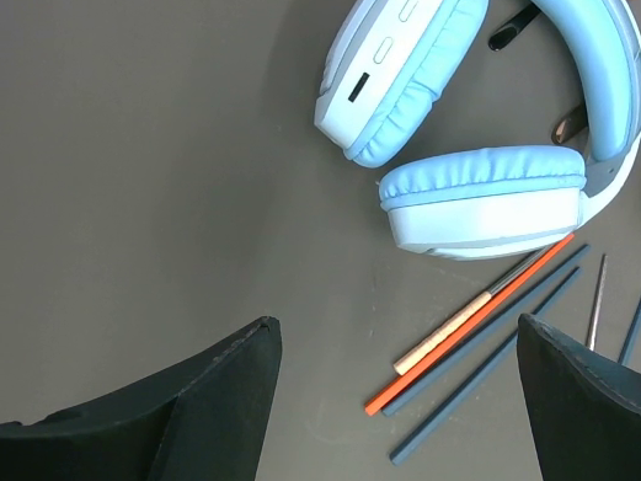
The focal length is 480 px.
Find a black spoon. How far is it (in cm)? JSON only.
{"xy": [506, 33], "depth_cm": 32.2}
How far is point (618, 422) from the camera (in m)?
0.081
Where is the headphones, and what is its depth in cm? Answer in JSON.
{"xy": [490, 202], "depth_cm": 23.0}
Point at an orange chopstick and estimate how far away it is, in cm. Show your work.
Position in the image: (400, 384)
Edge pixels: (366, 412), (572, 236)
Size in pixels = sqrt((572 - 366)^2 + (412 - 236)^2) = 271 px
Actual size ≈ 18.7 cm
Distance = focal length * actual size / size in pixels = 480 * 18.7 / 271 = 33.1 cm
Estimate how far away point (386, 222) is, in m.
0.307
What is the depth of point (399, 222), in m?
0.242
